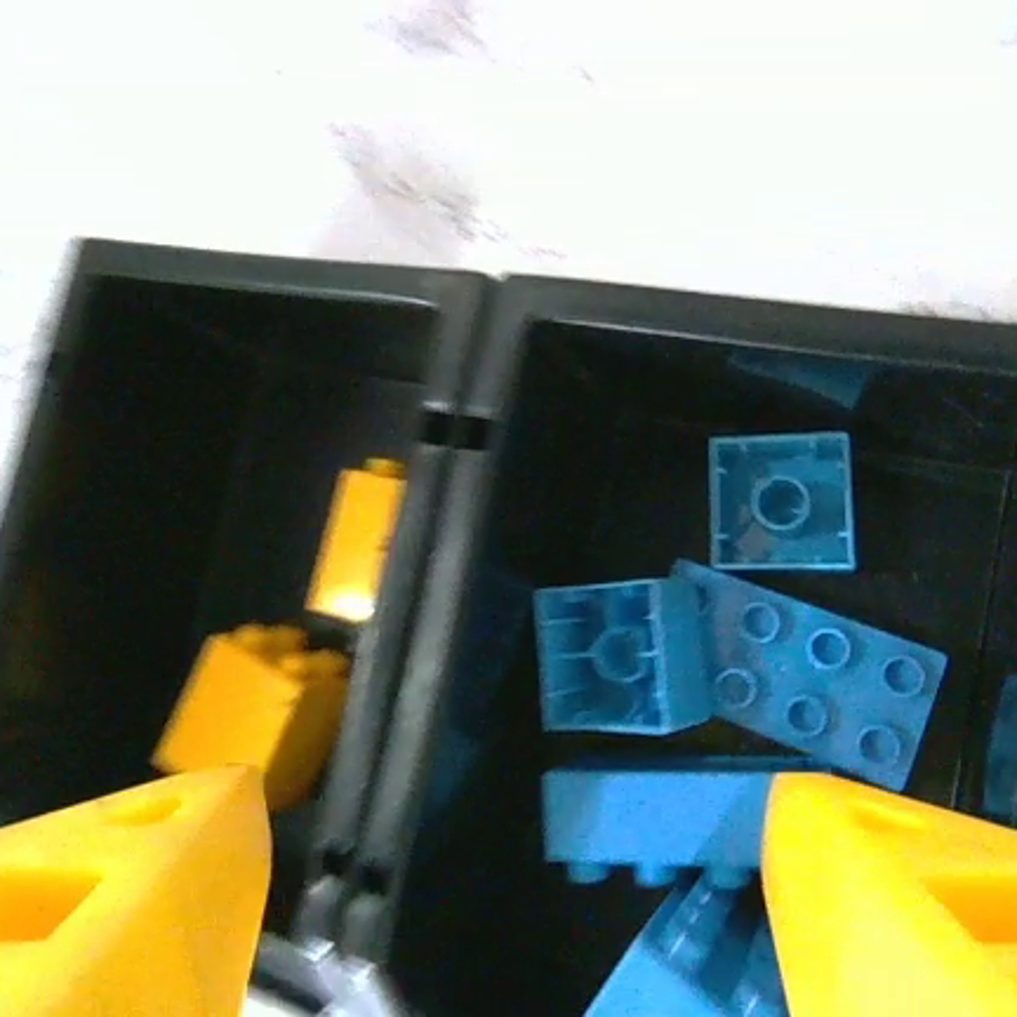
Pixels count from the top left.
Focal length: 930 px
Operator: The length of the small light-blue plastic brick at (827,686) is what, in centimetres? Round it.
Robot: I'd say 5 cm.
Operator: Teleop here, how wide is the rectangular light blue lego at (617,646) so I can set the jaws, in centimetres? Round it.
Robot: I'd put it at 4 cm.
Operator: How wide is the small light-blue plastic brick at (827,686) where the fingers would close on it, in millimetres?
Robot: I'd put it at 31 mm.
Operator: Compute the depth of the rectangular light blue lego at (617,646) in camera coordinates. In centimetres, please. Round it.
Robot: 21 cm, roughly.
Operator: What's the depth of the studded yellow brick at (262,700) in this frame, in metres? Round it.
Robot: Roughly 0.24 m.
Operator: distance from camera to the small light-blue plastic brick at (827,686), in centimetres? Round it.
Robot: Depth: 21 cm.
